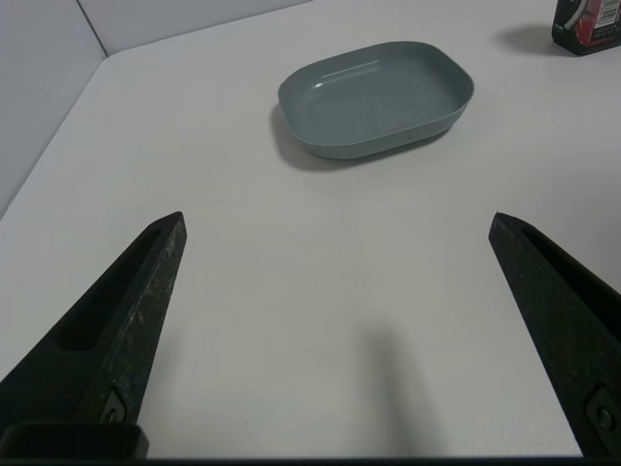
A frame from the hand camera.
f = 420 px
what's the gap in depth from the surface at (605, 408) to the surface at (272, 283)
158 millimeters

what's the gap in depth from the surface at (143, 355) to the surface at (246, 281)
153 millimeters

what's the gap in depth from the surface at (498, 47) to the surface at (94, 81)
141 millimeters

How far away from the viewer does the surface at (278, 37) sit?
468 millimeters

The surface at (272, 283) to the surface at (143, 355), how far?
148 millimeters

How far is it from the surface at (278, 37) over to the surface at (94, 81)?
233 millimeters

